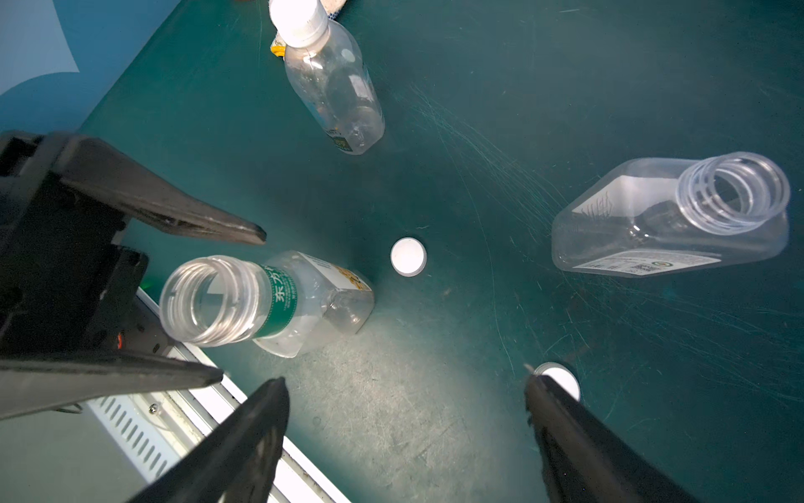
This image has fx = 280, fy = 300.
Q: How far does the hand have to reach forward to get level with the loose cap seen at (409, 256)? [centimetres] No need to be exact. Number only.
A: 21
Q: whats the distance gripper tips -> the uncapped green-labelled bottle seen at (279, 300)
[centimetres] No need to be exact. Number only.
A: 10
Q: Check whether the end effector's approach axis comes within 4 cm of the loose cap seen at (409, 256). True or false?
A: False.
